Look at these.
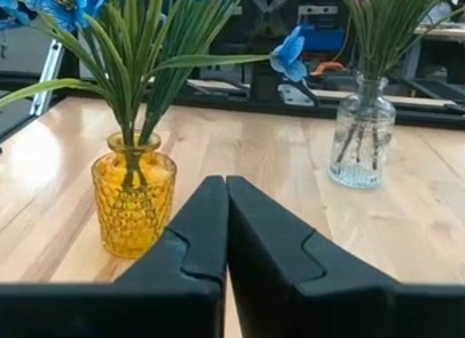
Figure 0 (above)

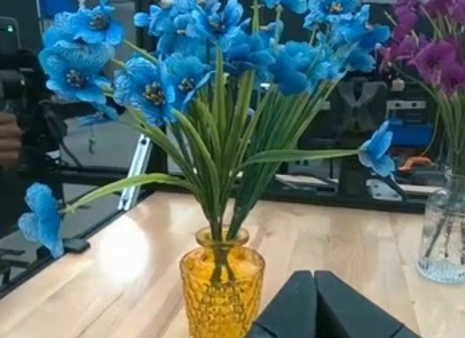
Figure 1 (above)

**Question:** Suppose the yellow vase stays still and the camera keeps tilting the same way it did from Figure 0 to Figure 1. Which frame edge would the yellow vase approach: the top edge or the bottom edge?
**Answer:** The bottom edge.

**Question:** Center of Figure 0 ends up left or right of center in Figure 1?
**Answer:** Right.

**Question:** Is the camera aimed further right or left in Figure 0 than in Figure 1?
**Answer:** Right.

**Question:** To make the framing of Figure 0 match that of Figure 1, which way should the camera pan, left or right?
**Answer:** Left.

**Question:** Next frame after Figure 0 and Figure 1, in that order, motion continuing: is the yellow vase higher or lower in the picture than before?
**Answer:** Lower.

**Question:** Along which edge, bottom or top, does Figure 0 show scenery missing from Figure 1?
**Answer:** Bottom.

